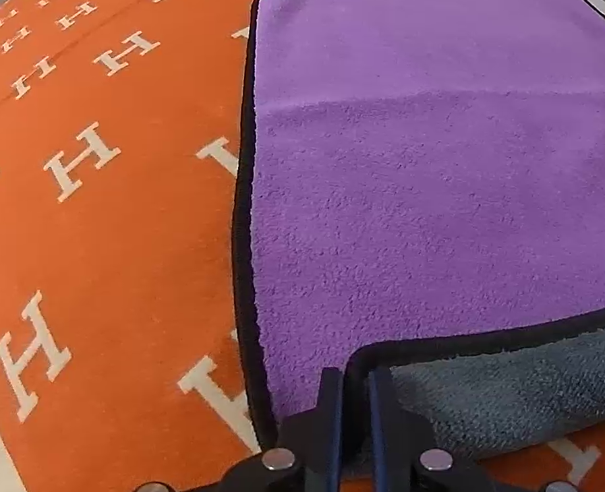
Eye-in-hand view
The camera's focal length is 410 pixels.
The spot at pixel (86, 47) is how far from the camera?
about 0.29 metres
I'm wondering how far the spot at pixel (389, 469) is from the spot at pixel (86, 47).
about 0.37 metres
i need the depth for the spot at pixel (389, 469)
about 0.07 metres
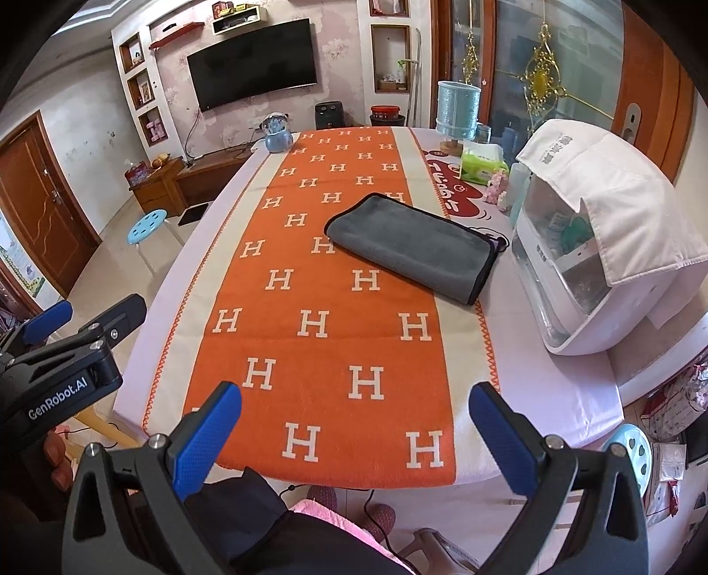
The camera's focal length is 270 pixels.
The spot at pixel (436, 239) is how far from the camera?
about 0.48 metres
I'm wondering how far the spot at pixel (459, 495) is from the spot at pixel (359, 193).
about 1.09 metres
i need the depth for the spot at pixel (233, 273)
about 0.48 metres
